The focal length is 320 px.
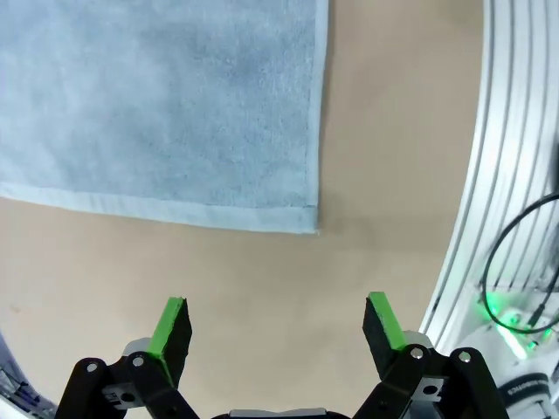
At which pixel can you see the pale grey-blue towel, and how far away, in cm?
(158, 97), 19.9 cm

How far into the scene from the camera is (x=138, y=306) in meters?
0.27

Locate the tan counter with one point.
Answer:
(384, 131)

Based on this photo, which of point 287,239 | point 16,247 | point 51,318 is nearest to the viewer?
point 287,239

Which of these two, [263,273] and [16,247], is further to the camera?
[16,247]

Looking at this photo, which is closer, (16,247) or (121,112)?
(121,112)

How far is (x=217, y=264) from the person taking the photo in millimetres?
241

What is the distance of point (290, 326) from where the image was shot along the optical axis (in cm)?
25.5

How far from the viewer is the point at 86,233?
24.8 centimetres

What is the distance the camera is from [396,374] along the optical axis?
0.09 meters

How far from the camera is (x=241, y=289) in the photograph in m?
0.25

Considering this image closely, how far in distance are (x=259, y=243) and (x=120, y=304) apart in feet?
0.53

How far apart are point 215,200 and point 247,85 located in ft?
0.27

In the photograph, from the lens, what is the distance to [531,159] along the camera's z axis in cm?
29.9

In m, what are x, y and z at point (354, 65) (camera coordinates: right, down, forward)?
(0.047, -0.092, 0.177)

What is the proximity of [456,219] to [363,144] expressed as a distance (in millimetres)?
89

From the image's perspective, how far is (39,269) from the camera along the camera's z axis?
0.908 feet

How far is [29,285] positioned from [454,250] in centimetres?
52.8

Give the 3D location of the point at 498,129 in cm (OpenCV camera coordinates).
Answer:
(25.4, -9.8, 29.5)
